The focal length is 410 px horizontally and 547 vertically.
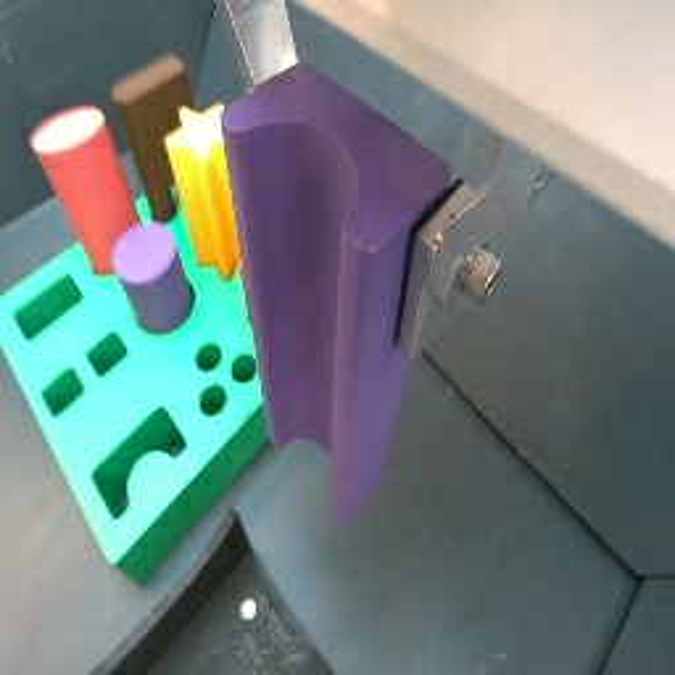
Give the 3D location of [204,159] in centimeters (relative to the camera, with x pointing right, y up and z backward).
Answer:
(-9.2, 9.9, -30.2)

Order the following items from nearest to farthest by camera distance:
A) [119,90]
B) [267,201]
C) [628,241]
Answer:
1. [267,201]
2. [628,241]
3. [119,90]

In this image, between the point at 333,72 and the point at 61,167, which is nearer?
the point at 61,167

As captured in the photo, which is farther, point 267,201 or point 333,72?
point 333,72

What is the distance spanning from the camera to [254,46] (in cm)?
13.0

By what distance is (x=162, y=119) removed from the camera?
0.36 meters

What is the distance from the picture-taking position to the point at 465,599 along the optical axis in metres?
0.31

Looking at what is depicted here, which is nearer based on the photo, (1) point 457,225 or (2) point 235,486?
(1) point 457,225

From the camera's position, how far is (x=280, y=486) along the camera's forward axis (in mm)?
346

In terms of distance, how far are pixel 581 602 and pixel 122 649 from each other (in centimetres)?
32.1

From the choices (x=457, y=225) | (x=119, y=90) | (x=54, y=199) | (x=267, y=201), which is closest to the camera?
(x=457, y=225)

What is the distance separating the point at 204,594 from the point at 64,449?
0.13 metres

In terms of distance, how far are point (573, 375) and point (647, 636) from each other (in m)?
0.14

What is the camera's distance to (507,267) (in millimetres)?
354

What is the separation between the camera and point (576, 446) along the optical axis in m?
0.33

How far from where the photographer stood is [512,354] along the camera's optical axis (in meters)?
0.35

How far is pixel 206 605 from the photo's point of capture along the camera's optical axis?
0.979 feet

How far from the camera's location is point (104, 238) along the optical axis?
0.36 meters

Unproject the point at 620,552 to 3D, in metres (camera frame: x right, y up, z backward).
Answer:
(0.224, -0.124, -0.314)

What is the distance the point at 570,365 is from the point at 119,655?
353 mm

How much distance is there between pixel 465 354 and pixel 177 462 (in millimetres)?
254

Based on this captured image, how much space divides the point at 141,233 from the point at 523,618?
0.37 m

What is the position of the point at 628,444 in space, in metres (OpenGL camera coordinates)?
(0.227, -0.061, -0.309)
